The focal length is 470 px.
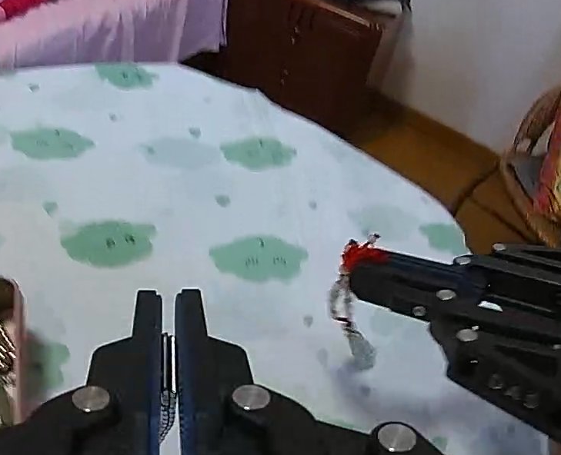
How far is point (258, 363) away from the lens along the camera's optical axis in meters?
0.29

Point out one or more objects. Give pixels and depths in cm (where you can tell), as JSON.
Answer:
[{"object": "wicker basket", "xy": [534, 127], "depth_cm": 106.7}, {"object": "charm", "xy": [347, 306]}]

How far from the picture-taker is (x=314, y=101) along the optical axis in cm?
154.8

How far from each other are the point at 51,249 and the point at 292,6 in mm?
1325

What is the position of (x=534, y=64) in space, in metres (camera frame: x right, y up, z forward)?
(1.002, 0.567, 1.542)

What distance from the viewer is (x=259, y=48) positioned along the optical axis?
151.7cm

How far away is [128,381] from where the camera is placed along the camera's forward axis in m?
0.09

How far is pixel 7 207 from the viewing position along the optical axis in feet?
1.01

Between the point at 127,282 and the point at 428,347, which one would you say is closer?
the point at 127,282

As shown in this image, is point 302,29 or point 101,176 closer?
point 101,176

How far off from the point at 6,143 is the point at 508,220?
111.6 cm

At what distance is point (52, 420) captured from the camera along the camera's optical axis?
69 millimetres

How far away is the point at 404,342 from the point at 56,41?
3.005 ft

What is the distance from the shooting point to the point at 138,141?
0.40 meters

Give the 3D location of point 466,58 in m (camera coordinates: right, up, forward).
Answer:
(0.742, 0.609, 1.634)

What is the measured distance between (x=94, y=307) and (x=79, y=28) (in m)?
0.88

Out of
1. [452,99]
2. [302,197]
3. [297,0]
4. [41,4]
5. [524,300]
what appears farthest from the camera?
[452,99]

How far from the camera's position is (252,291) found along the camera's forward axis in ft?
1.07
